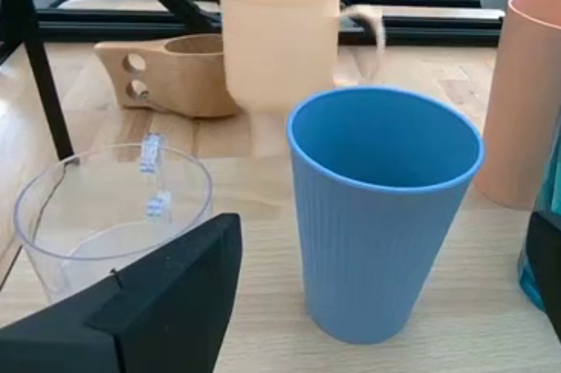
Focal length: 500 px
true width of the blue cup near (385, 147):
67mm
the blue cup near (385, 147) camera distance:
250mm
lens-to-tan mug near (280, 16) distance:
337mm
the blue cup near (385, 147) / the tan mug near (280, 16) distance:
140mm
